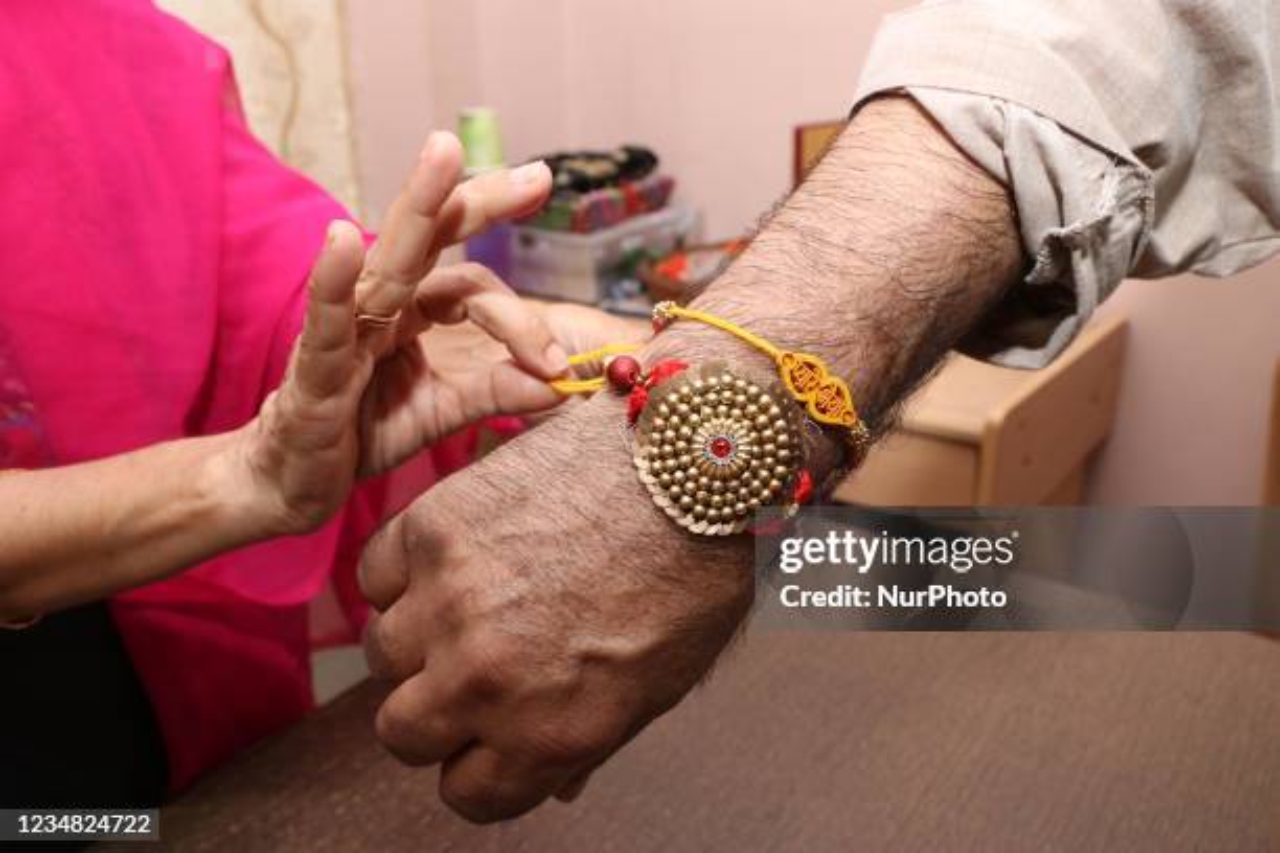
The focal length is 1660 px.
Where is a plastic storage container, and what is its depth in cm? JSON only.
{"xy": [599, 260], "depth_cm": 140.4}
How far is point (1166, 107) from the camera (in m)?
0.497
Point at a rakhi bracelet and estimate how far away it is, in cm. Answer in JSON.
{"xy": [720, 429], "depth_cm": 44.5}
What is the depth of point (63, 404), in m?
0.652
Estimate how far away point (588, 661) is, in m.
0.447
